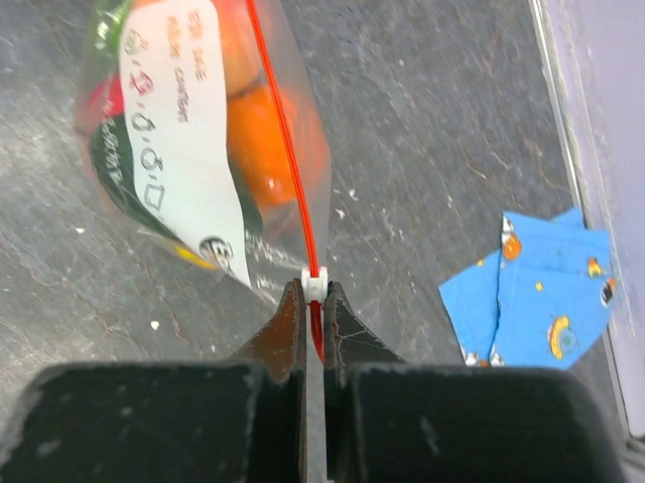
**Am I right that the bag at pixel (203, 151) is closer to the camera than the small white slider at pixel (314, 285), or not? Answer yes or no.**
No

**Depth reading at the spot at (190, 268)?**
35 centimeters or so.

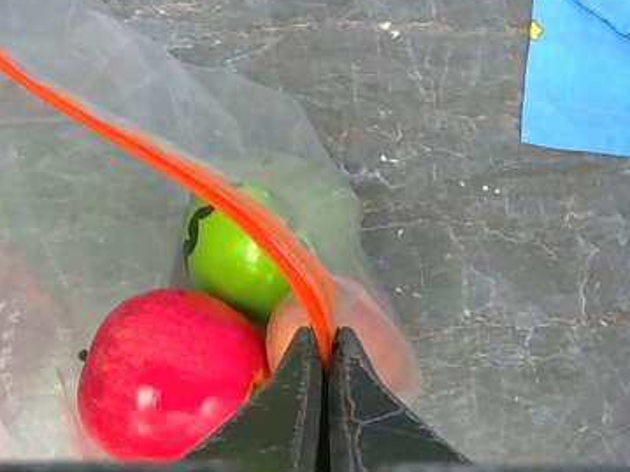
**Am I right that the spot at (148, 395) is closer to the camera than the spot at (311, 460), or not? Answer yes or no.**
No

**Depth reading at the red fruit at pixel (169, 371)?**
26 centimeters or so.

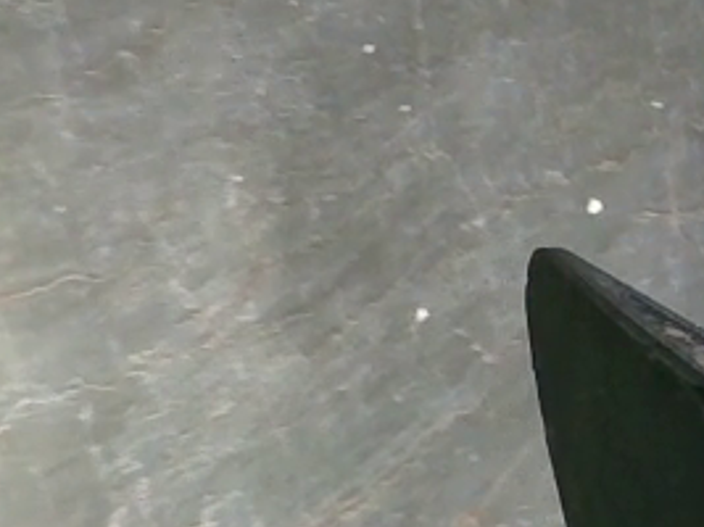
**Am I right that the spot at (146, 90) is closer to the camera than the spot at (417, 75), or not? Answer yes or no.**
Yes

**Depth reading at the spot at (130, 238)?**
29 centimeters or so.

